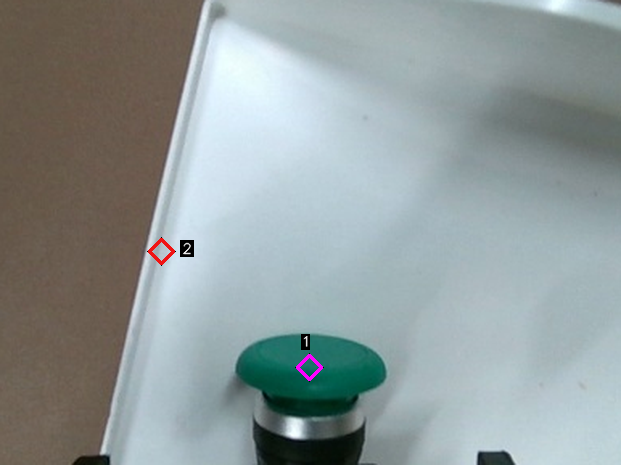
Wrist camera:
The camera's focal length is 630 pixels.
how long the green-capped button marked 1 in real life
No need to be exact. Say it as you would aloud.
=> four centimetres
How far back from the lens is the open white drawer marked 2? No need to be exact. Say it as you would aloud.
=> eighteen centimetres
